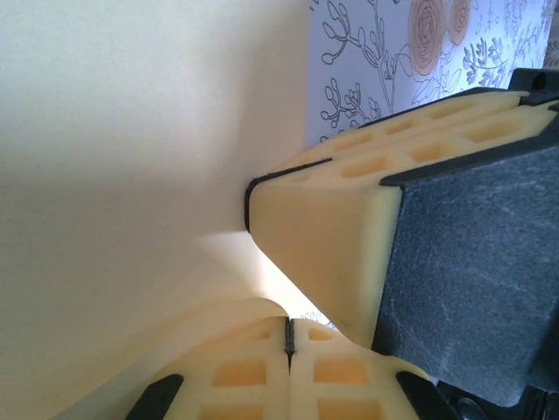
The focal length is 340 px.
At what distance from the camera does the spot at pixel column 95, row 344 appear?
6.4 cm, roughly.

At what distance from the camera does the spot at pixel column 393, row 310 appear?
6.3 cm, roughly.

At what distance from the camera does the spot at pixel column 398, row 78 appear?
13.3 cm, roughly.

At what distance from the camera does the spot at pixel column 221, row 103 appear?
7.4 cm, roughly.

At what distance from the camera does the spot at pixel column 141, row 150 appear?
6.3 cm, roughly.

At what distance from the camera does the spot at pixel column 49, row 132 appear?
5.2 cm, roughly.

